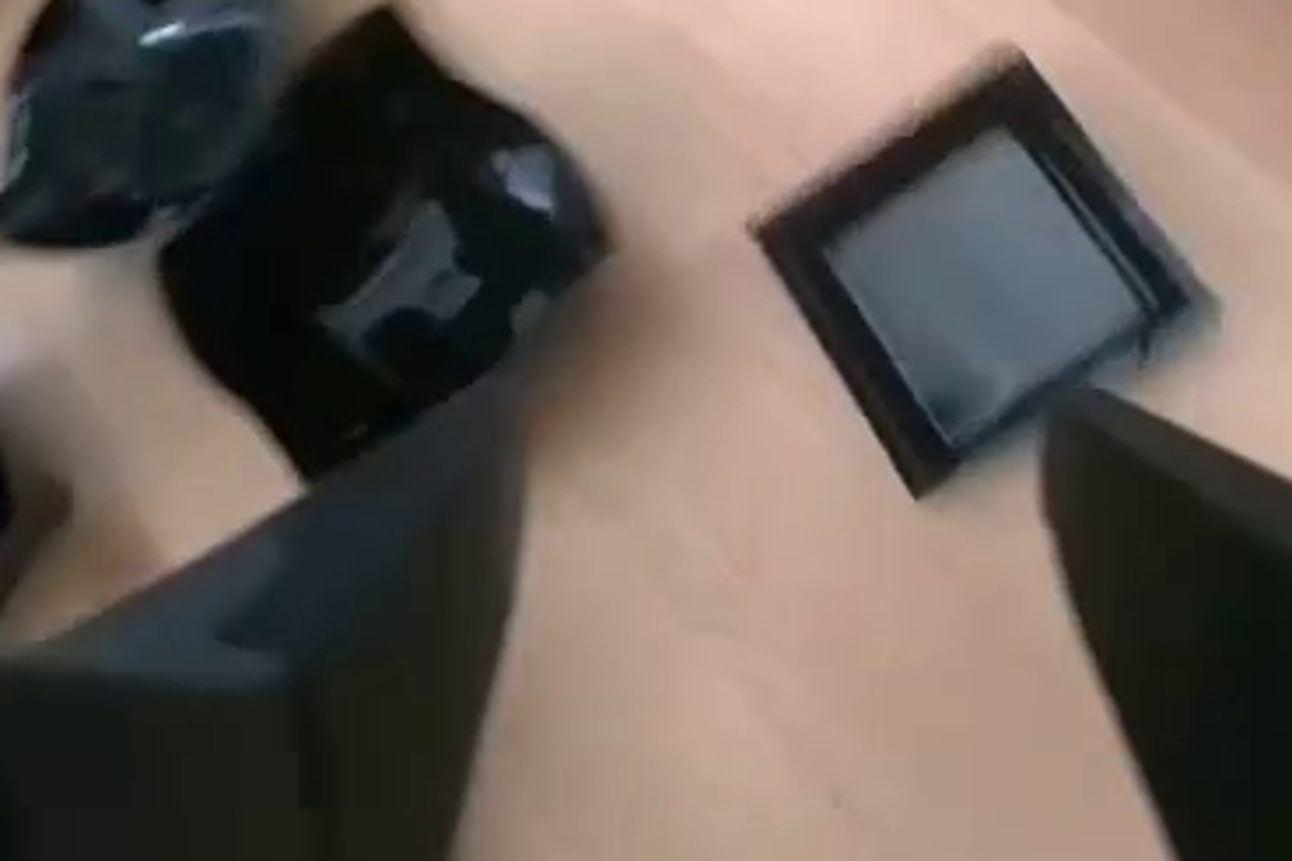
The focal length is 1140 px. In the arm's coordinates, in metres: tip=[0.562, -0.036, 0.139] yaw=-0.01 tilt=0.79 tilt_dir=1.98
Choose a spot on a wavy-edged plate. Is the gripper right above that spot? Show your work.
Wavy-edged plate: pixel (393, 264)
Going straight down, the gripper lands at: (984, 566)
Gap right in the picture ≈ -0.121 m
Gap up in the picture ≈ 0.066 m
Picture right, in the arm's axes = (cos(yaw), sin(yaw)) = (cos(-0.01), sin(-0.01)) = (1.000, -0.010)
Picture up, in the arm's axes = (-sin(yaw), cos(yaw)) = (0.010, 1.000)
Move = gap right × picture right + gap up × picture up = -0.121 × (1.000, -0.010) + 0.066 × (0.010, 1.000) = (-0.120, 0.067) m
New position = tip + move = (0.562, -0.036) + (-0.120, 0.067) = (0.442, 0.031) m
Distance to move = √((-0.120)² + 0.067²) = 0.137 m
Lined up (within 0.02 m)? 0.137 ≥ 0.02, so no
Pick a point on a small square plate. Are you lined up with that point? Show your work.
Small square plate: pixel (985, 271)
Going straight down, the gripper lands at: (984, 566)
Gap right in the picture ≈ 0.005 m
Gap up in the picture ≈ 0.054 m
Picture right, in the arm's axes = (cos(yaw), sin(yaw)) = (cos(-0.01), sin(-0.01)) = (1.000, -0.010)
Picture up, in the arm's axes = (-sin(yaw), cos(yaw)) = (0.010, 1.000)
Move = gap right × picture right + gap up × picture up = 0.005 × (1.000, -0.010) + 0.054 × (0.010, 1.000) = (0.006, 0.054) m
New position = tip + move = (0.562, -0.036) + (0.006, 0.054) = (0.568, 0.018) m
Distance to move = √(0.006² + 0.054²) = 0.054 m
Lined up (within 0.02 m)? 0.054 ≥ 0.02, so no
